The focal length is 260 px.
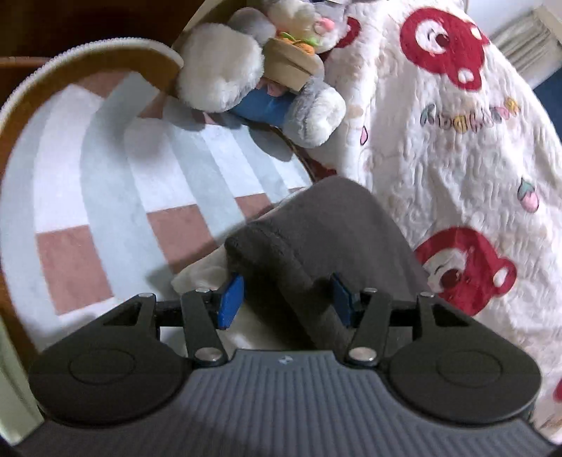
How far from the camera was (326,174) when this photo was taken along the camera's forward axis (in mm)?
528

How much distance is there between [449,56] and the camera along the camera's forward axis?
1.279 ft

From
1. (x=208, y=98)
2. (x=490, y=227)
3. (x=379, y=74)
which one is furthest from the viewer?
(x=379, y=74)

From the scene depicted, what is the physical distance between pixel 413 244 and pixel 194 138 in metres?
0.435

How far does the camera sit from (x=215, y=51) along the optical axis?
0.814 feet

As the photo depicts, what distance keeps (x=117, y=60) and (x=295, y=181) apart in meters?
0.363

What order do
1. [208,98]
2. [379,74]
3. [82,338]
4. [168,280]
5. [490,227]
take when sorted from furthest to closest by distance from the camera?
[379,74] > [490,227] > [208,98] > [168,280] > [82,338]

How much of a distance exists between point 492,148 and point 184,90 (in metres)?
0.526

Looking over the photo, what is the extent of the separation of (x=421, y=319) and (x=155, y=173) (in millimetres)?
279

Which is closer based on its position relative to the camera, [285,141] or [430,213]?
[430,213]

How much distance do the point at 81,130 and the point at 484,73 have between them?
2.210ft

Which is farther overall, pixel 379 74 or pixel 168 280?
pixel 379 74

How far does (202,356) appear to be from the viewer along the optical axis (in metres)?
0.061

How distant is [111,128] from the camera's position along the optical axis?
0.220 meters

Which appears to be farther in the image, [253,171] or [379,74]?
[379,74]

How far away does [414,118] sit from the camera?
44.1cm

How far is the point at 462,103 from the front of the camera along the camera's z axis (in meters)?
0.389

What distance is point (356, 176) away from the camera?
500 millimetres

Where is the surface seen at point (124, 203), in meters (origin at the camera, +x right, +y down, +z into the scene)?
(-0.153, -0.016, 0.219)

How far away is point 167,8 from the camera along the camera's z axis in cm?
16.7

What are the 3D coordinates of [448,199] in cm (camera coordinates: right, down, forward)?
(31.1, -3.8, 43.0)

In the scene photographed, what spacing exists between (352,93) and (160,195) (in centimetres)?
39.1

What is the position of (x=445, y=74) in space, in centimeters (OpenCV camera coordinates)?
(32.3, -29.2, 39.7)
